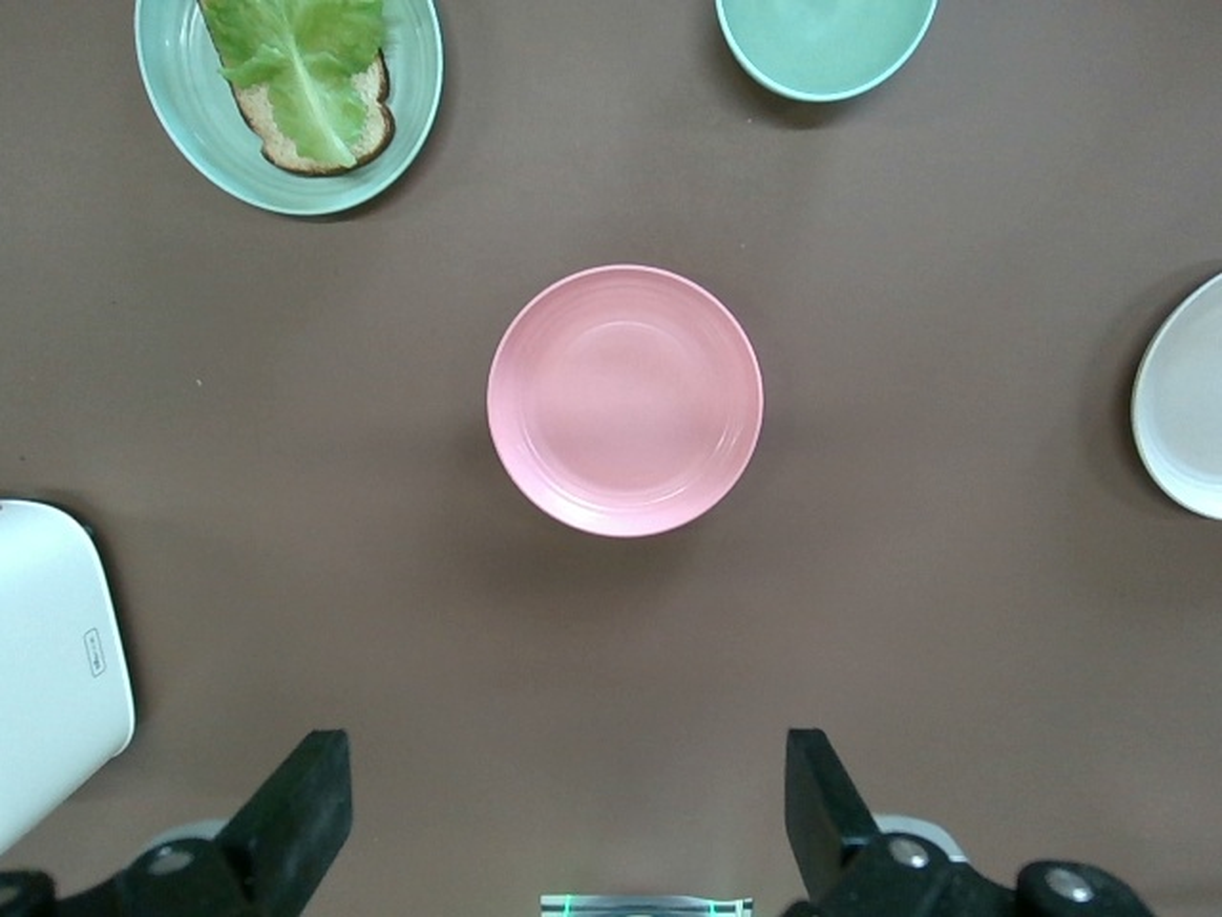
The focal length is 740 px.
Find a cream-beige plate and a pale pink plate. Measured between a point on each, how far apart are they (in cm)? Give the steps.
Cream-beige plate: at (1188, 396), depth ≈ 53.7 cm
Pale pink plate: at (625, 400), depth ≈ 55.6 cm
Difference in the image plane ≈ 41.2 cm
Depth difference = 55.6 - 53.7 = 1.9 cm
Distance = sqrt(difference in the image plane^2 + depth difference^2) = sqrt(41.2^2 + 1.9^2) = 41.2 cm
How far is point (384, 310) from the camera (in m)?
0.54
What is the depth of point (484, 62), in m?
0.50
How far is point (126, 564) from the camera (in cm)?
59.8
